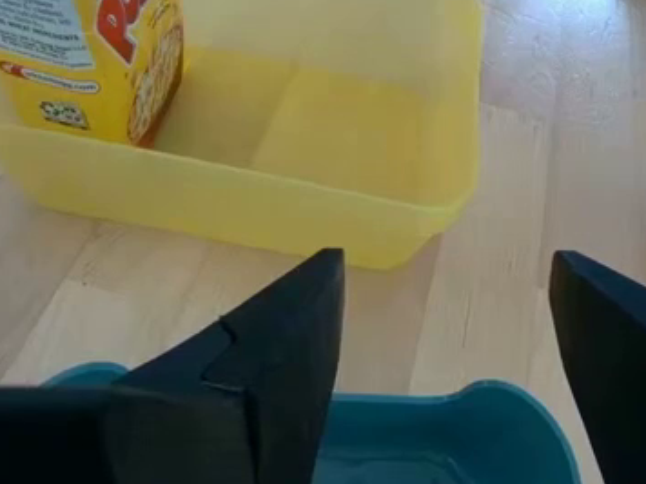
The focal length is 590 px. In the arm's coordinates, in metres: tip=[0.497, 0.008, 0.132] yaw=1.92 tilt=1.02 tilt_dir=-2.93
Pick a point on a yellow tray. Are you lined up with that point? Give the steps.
Yellow tray: pixel (316, 154)
Where the gripper would land if lowered vertically: (360, 418)
Gap right in the image ~ -0.021 m
Gap up in the image ~ 0.126 m
Image right, in the arm's axes = (cos(yaw), sin(yaw)) = (cos(1.92), sin(1.92)) = (-0.342, 0.940)
Image up, in the arm's axes = (-sin(yaw), cos(yaw)) = (-0.940, -0.342)
Move = gap right * image right + gap up * image up = -0.021 * (-0.342, 0.940) + 0.126 * (-0.940, -0.342) = (-0.111, -0.063) m
Goal = tip + move = (0.497, 0.008) + (-0.111, -0.063) = (0.386, -0.055) m
Distance to move = sqrt((-0.111)**2 + (-0.063)**2) = 0.128 m
Lined up (within 0.02 m)? 0.128 >= 0.02, so no
